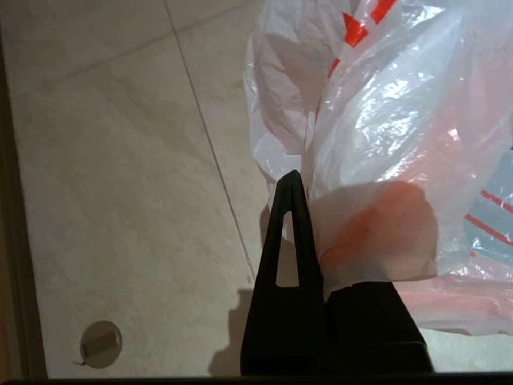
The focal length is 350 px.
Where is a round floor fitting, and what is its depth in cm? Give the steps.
Pixel: (100, 343)
Opposite edges: (79, 344), (122, 344)
Apparent size = 122 − 79 = 43 px
Actual size ≈ 5.9 cm
Depth = focal length × actual size / apparent size = 350 × 5.9 / 43 = 48.0 cm
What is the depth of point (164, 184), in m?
0.502
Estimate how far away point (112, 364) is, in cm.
44.8
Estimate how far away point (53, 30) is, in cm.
61.1
